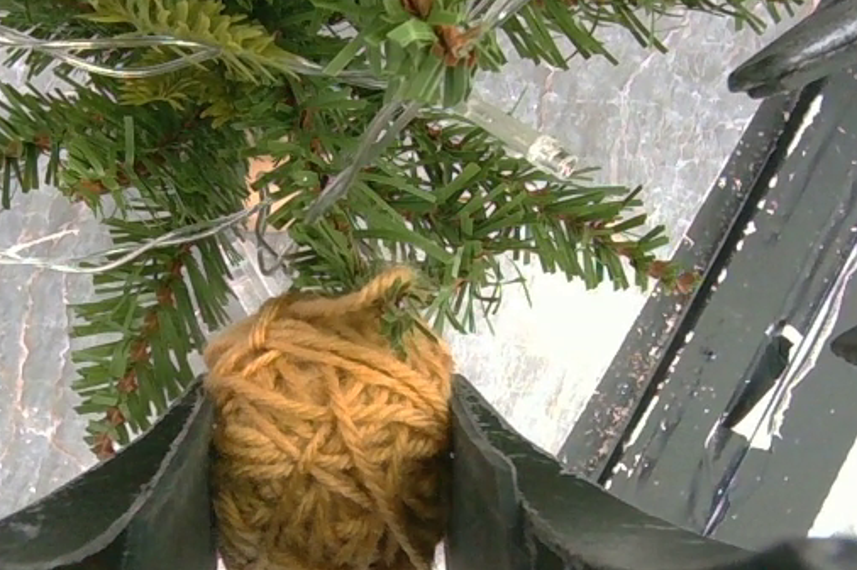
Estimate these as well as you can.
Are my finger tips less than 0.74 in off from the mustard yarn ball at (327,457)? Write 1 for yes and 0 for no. 0
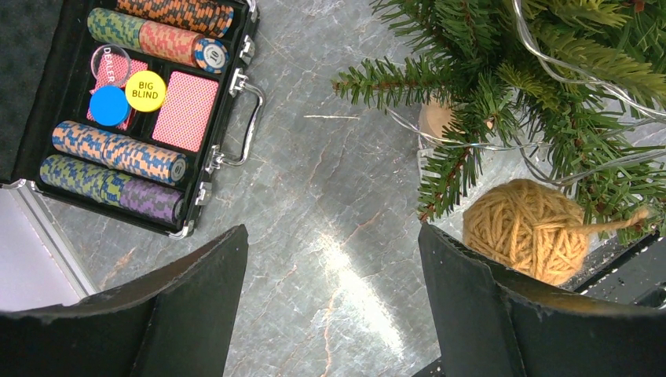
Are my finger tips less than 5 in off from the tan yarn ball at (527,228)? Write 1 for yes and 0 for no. 1
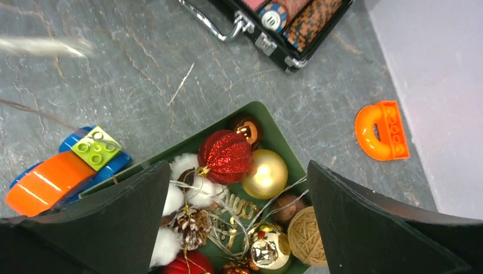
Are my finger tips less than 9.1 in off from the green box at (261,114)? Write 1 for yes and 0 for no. 1
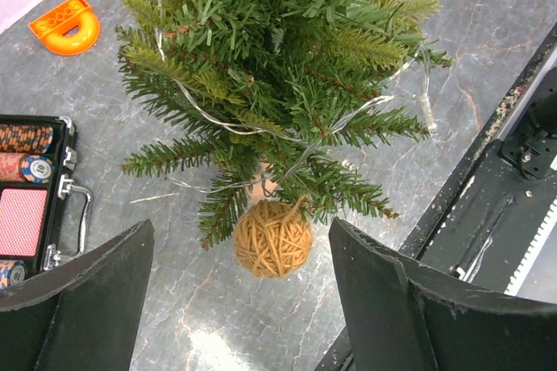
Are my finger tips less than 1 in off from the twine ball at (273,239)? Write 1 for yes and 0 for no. 0
